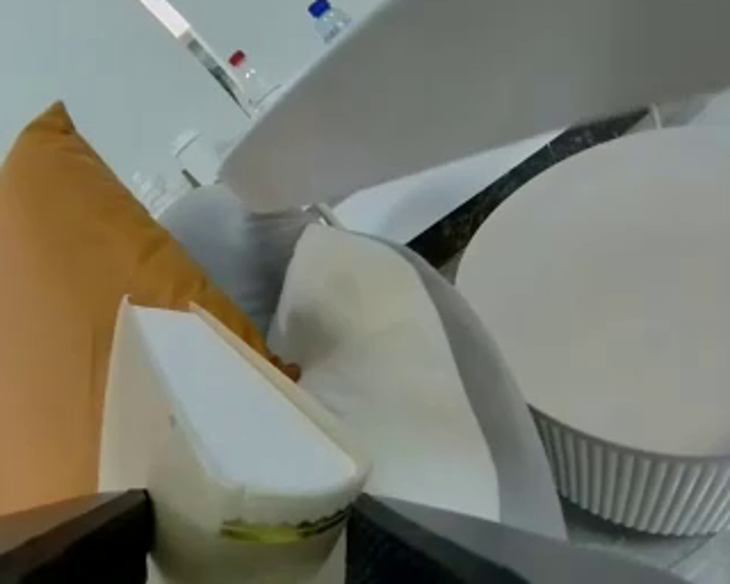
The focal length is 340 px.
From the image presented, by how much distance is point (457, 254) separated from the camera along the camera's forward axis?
32.68 inches

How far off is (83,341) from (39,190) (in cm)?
14.2

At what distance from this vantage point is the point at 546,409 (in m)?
0.29

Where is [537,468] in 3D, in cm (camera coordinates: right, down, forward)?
(9.7, 9.0, 17.4)

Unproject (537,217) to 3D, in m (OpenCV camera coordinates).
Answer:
(0.224, -0.095, 0.452)

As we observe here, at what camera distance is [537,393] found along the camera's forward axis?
30.0cm

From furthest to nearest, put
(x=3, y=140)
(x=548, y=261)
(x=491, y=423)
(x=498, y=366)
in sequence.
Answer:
(x=3, y=140), (x=548, y=261), (x=498, y=366), (x=491, y=423)

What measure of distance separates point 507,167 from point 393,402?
0.77m

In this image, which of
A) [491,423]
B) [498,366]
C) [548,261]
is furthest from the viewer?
[548,261]

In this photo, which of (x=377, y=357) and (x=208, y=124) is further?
(x=208, y=124)

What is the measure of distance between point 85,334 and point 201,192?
0.670ft

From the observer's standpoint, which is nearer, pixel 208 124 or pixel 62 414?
pixel 62 414

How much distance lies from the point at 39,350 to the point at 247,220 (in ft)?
0.68

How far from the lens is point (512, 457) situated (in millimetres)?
162

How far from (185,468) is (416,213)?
2.455ft

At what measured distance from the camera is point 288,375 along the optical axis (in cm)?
21.7

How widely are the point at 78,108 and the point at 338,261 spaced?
86.7 cm

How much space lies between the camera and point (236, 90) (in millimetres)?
710

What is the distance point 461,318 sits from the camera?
0.19 m

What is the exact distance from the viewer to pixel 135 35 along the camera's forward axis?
1.912ft

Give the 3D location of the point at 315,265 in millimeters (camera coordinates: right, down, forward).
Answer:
(-33, -18, 234)

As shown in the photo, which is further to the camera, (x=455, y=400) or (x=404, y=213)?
(x=404, y=213)

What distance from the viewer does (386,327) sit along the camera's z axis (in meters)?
0.18
